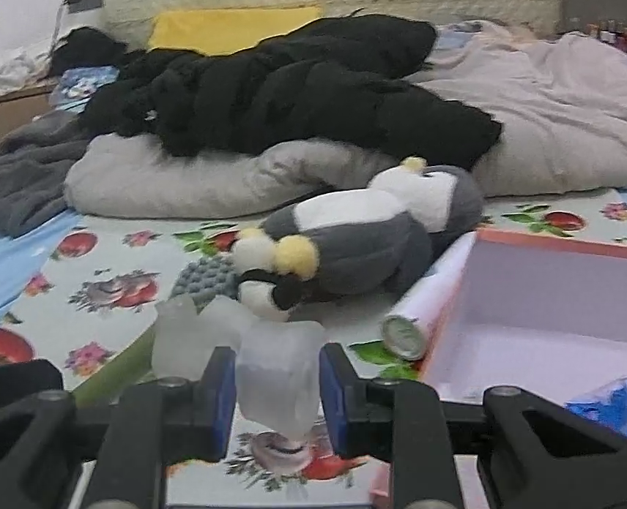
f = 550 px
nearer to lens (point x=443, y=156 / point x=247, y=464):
point x=247, y=464
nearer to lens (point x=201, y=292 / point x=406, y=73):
point x=201, y=292
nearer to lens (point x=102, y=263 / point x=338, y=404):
point x=338, y=404
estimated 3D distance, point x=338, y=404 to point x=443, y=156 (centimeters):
69.2
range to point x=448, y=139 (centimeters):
74.7
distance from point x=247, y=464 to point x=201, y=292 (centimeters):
22.4
